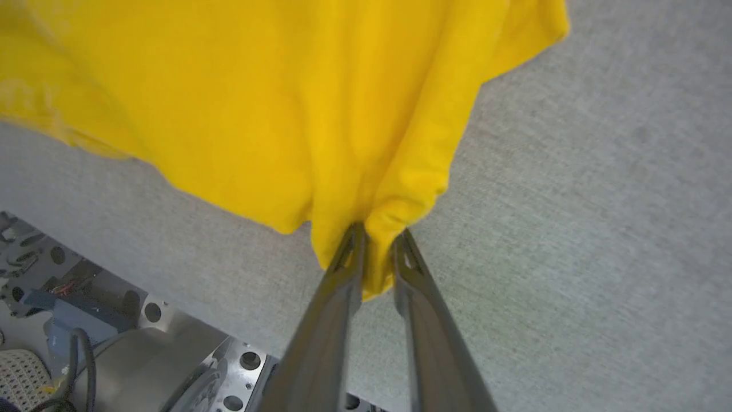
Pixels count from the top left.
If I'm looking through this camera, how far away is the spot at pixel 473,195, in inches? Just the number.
3.6
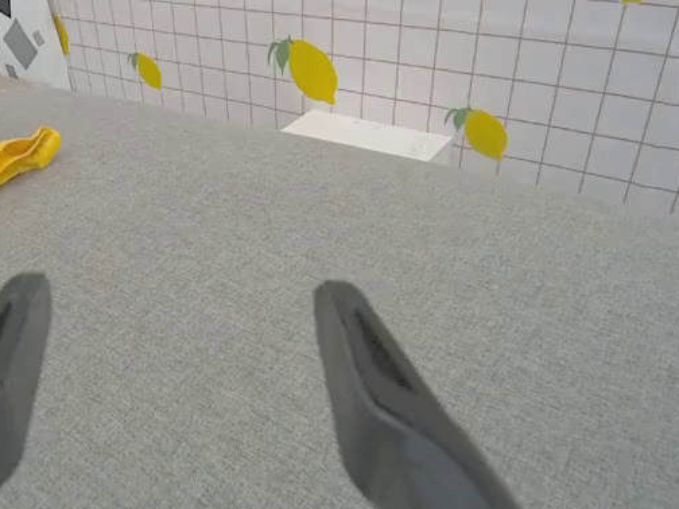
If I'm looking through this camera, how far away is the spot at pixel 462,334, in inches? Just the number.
10.9
